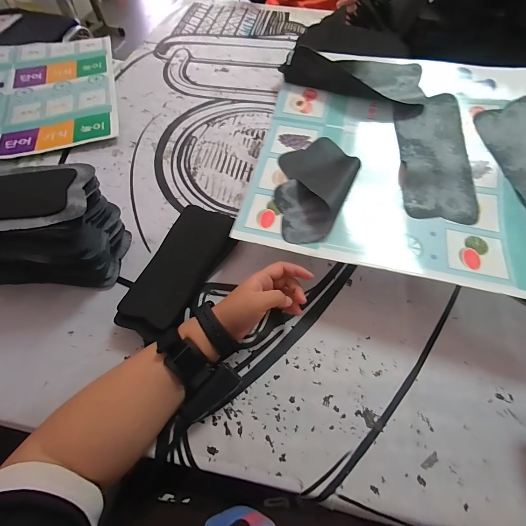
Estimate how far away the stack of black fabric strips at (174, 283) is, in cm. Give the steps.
Opposite edges: (232, 217), (144, 343)
True size: about 22.7 cm
Apparent size = sqrt((232 - 144)^2 + (343 - 217)^2) = 154 px
Focal length: about 270 px
Depth = focal length * true size / apparent size = 270 * 22.7 / 154 = 39.8 cm
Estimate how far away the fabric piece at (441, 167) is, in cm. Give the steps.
Opposite edges: (441, 93), (467, 225)
True size: about 19.9 cm
Apparent size = sqrt((467 - 441)^2 + (225 - 93)^2) = 135 px
Depth = focal length * true size / apparent size = 270 * 19.9 / 135 = 39.8 cm
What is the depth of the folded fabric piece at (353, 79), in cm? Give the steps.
Opposite edges: (279, 71), (424, 93)
True size: about 24.7 cm
Apparent size = sqrt((424 - 279)^2 + (93 - 71)^2) = 147 px
Depth = focal length * true size / apparent size = 270 * 24.7 / 147 = 45.4 cm
